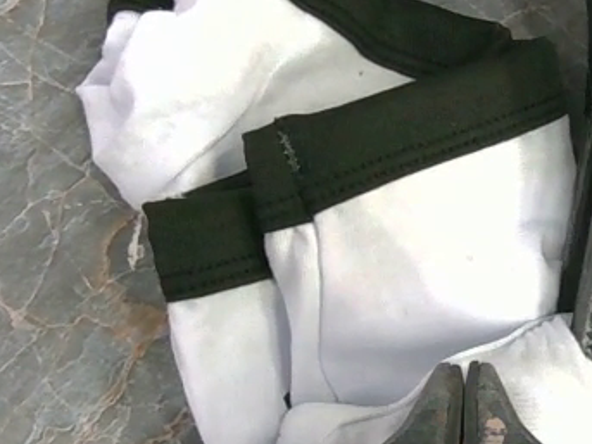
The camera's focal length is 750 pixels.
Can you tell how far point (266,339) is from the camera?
approximately 15.8 cm
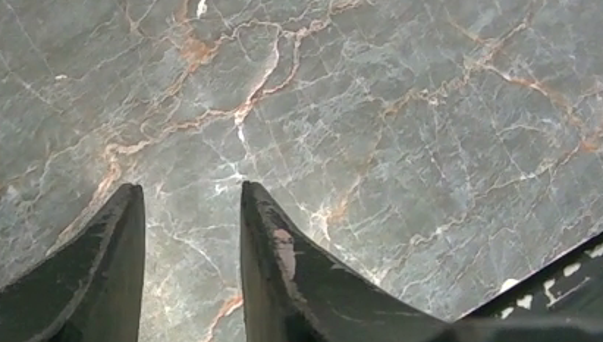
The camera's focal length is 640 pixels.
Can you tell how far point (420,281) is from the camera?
approximately 26.8 cm
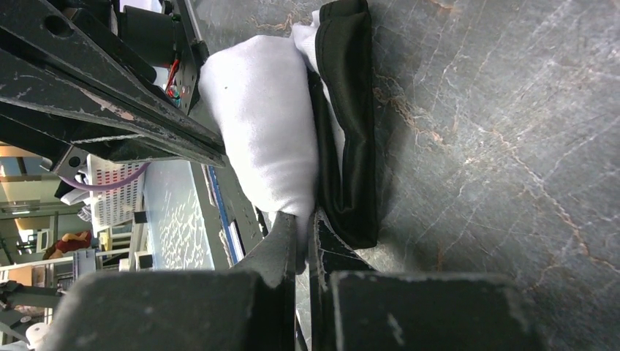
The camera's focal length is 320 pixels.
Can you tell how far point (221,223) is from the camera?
approximately 29.6 cm
